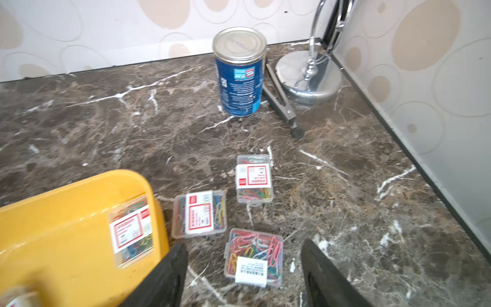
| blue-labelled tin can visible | YES |
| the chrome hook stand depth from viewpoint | 36 cm |
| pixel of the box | (253,255) |
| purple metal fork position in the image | No purple metal fork visible |
